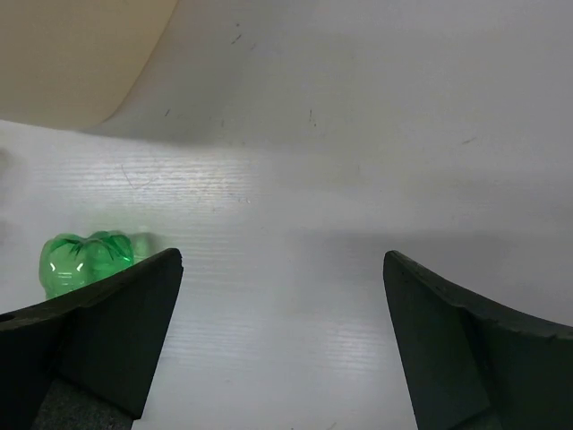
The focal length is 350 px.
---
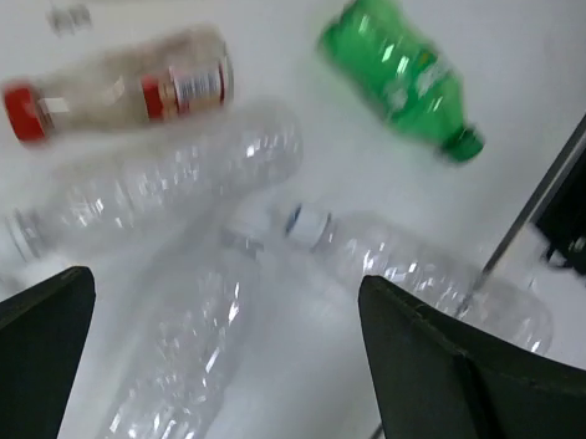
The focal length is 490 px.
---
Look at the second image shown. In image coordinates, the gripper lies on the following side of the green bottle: left.
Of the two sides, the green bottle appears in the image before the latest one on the left.
